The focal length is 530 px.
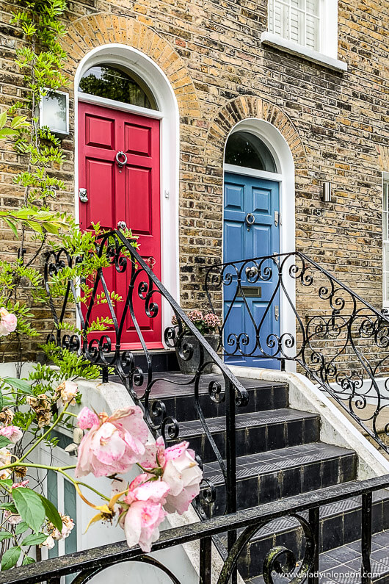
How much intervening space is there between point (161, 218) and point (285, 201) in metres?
1.58

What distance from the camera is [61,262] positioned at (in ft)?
11.9

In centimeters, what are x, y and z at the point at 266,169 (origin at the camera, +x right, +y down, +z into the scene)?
(76, -129, 562)

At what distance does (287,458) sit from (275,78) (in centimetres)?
393

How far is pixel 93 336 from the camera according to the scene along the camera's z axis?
4.28m

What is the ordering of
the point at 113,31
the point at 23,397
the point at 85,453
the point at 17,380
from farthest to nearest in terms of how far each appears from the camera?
the point at 113,31 → the point at 23,397 → the point at 17,380 → the point at 85,453

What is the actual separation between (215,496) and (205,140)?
344 cm

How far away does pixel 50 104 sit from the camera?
389cm

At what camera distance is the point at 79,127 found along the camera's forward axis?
430 cm

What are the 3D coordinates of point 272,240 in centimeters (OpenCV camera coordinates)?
(82, -54, 558)

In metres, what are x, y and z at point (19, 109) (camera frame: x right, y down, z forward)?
(-1.27, -1.32, 3.86)

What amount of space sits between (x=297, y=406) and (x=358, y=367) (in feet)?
8.23

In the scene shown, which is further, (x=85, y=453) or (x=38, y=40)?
(x=38, y=40)

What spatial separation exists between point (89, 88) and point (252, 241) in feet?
6.95

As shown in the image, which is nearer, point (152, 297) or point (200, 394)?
point (200, 394)

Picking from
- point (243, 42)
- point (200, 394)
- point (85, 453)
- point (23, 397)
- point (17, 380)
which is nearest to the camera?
point (85, 453)

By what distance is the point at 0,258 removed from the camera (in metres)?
3.71

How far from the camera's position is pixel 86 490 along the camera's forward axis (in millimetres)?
2990

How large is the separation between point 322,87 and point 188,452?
19.3 ft

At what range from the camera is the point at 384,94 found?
261 inches

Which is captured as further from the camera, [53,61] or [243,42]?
[243,42]

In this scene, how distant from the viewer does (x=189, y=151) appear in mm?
4762

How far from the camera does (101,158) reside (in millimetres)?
4410
